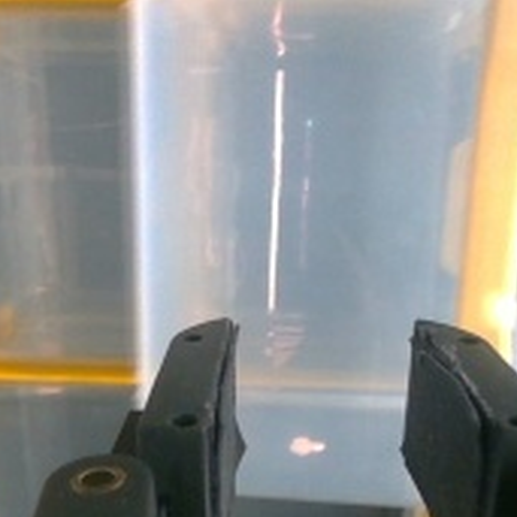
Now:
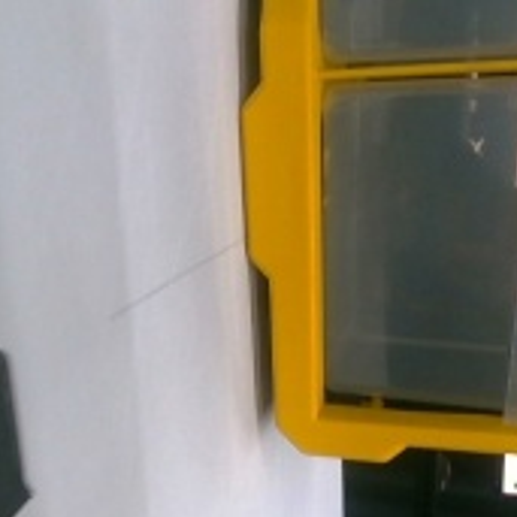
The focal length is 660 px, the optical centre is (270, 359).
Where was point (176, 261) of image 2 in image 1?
out of view
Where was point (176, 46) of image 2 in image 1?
out of view
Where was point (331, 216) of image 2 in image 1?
out of view
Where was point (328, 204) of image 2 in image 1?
out of view
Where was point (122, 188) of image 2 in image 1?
out of view
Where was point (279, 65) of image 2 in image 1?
out of view
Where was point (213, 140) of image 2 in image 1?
out of view
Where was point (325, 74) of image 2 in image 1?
out of view
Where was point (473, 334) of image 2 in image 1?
out of view
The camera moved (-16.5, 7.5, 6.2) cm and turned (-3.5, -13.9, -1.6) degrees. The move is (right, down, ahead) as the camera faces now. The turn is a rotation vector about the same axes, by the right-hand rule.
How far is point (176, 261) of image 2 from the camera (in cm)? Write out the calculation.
Same point in image 1: out of view, so can't triangulate
Depth by eye ≈ 18.1 cm
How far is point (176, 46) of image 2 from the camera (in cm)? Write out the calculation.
Same point in image 1: out of view, so can't triangulate
Depth by eye ≈ 17.2 cm
